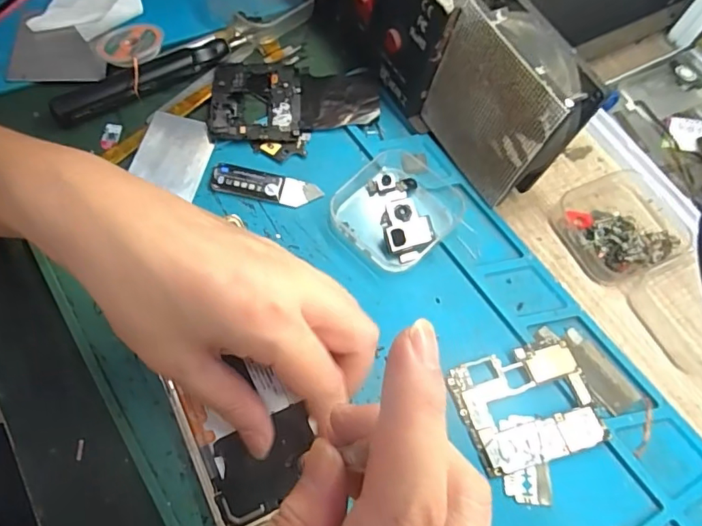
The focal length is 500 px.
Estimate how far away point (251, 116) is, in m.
0.327
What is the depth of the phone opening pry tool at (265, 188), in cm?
30.8
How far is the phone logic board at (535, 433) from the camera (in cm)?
25.8
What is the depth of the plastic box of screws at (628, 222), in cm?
30.0
